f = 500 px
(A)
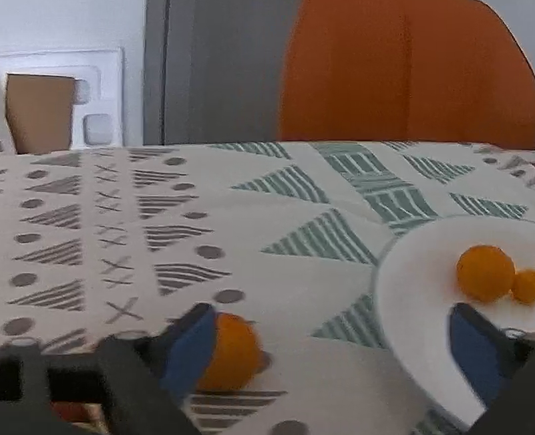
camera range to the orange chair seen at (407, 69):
0.76 meters
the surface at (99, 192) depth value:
0.38 meters
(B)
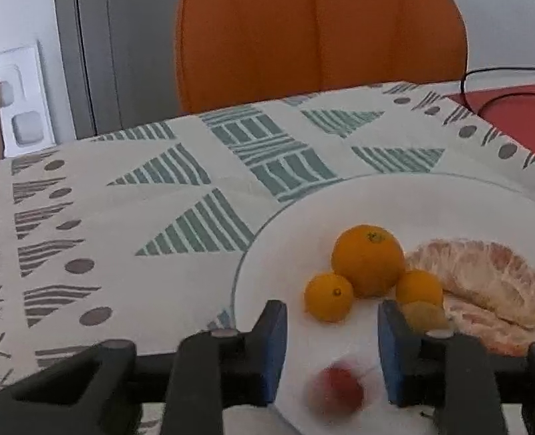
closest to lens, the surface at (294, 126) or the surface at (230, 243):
the surface at (230, 243)
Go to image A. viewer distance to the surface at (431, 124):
0.78 meters
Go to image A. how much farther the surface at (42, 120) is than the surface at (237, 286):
1.19 meters
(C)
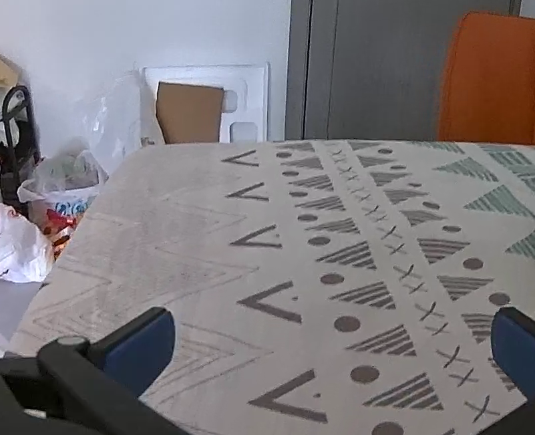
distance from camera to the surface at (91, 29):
1.63 meters
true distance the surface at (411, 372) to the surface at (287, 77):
1.58 meters
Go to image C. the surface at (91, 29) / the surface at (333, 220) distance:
1.53 meters
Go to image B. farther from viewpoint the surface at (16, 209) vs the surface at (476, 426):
the surface at (16, 209)
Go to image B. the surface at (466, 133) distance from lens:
0.40 meters
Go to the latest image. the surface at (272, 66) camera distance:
1.73 meters
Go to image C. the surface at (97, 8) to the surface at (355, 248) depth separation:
1.18 meters
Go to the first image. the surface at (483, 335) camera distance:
0.11 meters
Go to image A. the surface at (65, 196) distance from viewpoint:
0.37 meters
